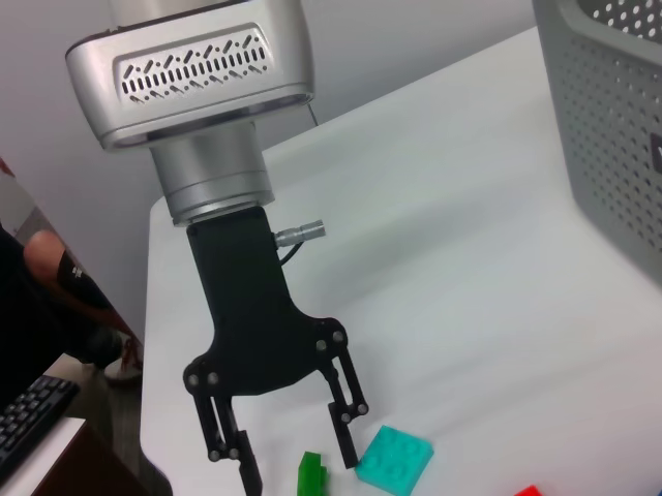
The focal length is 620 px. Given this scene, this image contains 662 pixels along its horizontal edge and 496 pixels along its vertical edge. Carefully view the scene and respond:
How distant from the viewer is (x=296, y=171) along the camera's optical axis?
661 millimetres

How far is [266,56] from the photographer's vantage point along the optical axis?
0.27m

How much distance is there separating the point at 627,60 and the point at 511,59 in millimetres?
414

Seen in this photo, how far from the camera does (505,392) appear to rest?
13.86 inches

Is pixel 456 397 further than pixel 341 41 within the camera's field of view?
No

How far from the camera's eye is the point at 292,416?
396mm

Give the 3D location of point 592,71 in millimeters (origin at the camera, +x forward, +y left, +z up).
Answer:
(332, -134, 95)

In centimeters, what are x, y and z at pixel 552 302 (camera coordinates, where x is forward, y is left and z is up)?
(39.0, -13.3, -3.1)

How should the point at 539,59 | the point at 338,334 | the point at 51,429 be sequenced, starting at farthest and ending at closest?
the point at 51,429
the point at 539,59
the point at 338,334

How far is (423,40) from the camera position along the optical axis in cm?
76.9

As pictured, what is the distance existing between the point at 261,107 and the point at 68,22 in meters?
0.53

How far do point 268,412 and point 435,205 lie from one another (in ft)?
0.73

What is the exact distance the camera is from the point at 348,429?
1.108 feet

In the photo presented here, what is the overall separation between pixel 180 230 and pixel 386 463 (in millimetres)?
393

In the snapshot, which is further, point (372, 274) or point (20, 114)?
point (20, 114)

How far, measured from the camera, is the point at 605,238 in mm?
417

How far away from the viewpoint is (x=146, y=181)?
820 millimetres

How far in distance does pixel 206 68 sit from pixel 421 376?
0.22 metres

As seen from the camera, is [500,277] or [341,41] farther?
[341,41]

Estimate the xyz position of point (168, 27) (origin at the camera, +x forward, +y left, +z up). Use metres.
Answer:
(0.260, 0.070, 0.093)

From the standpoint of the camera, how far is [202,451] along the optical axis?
1.319 ft

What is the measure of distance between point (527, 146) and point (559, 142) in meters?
0.03

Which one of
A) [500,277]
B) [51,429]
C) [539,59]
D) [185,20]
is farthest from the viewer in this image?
[51,429]
